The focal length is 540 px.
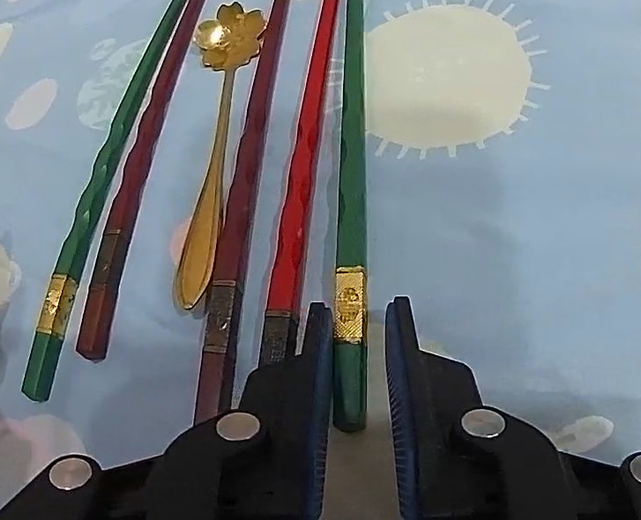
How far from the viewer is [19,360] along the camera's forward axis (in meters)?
0.16

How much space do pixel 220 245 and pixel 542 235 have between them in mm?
87

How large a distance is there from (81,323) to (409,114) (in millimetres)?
117

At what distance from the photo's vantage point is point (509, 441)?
0.245 ft

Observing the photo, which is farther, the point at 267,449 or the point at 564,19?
the point at 564,19

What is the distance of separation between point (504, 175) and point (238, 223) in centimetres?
7.5

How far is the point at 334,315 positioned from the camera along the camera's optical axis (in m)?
0.14

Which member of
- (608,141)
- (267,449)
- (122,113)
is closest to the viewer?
(267,449)

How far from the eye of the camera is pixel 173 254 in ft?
0.52

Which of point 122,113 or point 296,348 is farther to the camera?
point 122,113

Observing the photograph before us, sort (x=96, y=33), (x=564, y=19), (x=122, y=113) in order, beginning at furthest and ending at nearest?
1. (x=96, y=33)
2. (x=122, y=113)
3. (x=564, y=19)

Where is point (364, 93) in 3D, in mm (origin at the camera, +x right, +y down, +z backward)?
(14, -52, -166)

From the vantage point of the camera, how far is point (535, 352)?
11.9 cm

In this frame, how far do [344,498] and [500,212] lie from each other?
81 mm

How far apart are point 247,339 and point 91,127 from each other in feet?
0.38

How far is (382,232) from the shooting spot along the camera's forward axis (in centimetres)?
14.4

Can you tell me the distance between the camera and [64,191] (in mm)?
185

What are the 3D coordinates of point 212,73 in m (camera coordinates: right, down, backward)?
(-0.041, -0.068, -0.191)

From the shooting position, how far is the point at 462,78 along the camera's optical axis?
15.9 centimetres

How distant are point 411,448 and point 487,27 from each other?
5.62 inches

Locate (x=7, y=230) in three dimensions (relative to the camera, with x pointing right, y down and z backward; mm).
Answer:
(-120, -8, -184)

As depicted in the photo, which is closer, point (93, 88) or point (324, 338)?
point (324, 338)

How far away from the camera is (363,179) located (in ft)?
0.49
